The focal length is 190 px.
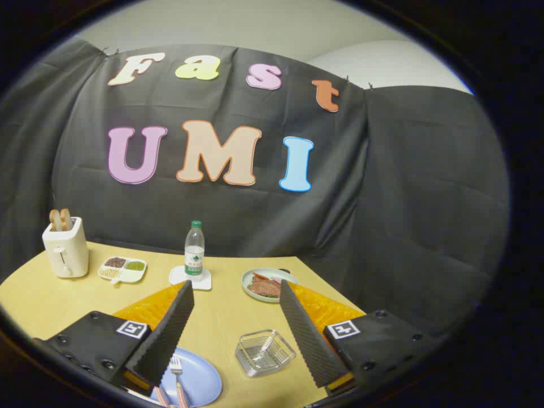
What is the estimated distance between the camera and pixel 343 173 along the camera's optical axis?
892 millimetres

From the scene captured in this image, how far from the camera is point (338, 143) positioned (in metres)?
0.914

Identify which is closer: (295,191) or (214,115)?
(214,115)

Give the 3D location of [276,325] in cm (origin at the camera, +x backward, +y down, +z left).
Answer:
(-35.0, 32.6, -2.4)

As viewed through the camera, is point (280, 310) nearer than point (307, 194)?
Yes

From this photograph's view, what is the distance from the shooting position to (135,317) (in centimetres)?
5.8

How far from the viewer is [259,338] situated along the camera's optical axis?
0.972 ft

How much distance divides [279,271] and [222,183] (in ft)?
1.504

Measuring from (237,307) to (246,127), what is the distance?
768 mm

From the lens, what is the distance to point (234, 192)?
2.542 feet

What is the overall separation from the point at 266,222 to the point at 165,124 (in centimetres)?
67.5

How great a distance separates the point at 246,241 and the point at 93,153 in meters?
0.870

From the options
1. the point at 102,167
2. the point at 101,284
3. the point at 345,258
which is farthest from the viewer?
the point at 345,258

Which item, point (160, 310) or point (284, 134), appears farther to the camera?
point (284, 134)

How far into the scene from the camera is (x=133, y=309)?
6.5 cm

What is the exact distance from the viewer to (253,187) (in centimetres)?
80.0

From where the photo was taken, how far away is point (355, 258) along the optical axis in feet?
3.018

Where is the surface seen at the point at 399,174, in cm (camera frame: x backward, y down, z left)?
(-75.4, -16.9, -63.8)

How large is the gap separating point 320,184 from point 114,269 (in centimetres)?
95.6

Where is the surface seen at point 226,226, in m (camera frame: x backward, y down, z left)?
(-0.787, 0.115, 0.195)

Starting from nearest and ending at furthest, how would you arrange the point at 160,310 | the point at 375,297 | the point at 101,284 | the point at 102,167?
1. the point at 160,310
2. the point at 101,284
3. the point at 102,167
4. the point at 375,297

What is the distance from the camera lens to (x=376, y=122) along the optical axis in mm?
849

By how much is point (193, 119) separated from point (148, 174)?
1.067 feet
